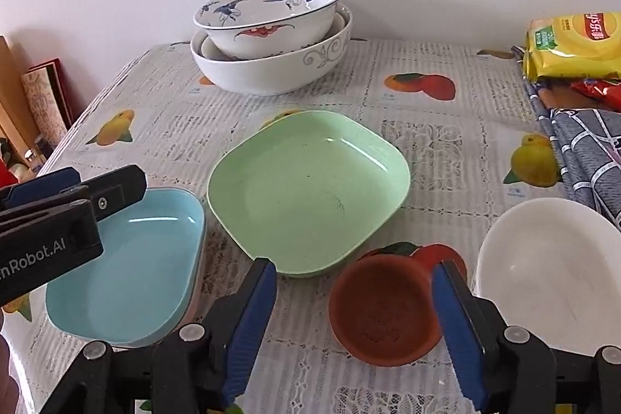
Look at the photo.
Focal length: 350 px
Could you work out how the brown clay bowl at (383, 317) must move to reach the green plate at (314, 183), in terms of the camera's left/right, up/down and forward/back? 0.05m to the left, 0.08m up and 0.09m forward
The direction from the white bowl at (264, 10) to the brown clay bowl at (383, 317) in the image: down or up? Down
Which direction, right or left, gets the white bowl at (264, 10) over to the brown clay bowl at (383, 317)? Right
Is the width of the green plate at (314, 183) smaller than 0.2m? Yes
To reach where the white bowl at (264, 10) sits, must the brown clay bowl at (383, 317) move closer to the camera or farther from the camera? Farther
